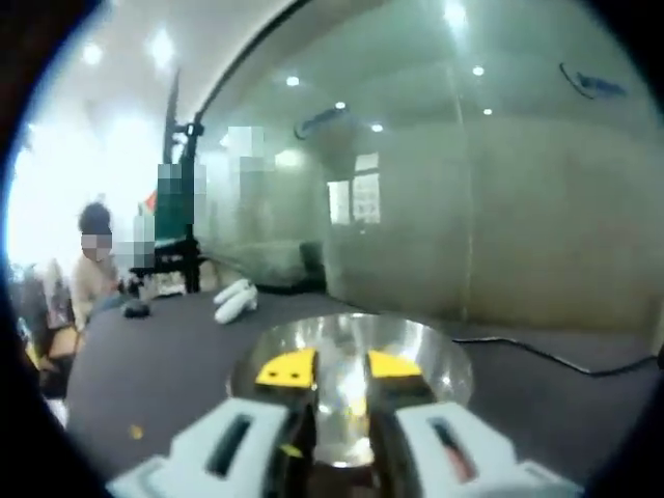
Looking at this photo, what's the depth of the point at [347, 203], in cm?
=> The camera is 57.6 cm from the point at [347, 203].
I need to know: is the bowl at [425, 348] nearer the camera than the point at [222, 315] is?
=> yes
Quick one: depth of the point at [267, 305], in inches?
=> Maybe 21.2 in.
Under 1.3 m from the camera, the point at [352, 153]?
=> yes
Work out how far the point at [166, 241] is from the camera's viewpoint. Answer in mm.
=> Roughly 630 mm.
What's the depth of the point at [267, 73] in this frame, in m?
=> 0.764 m or so.
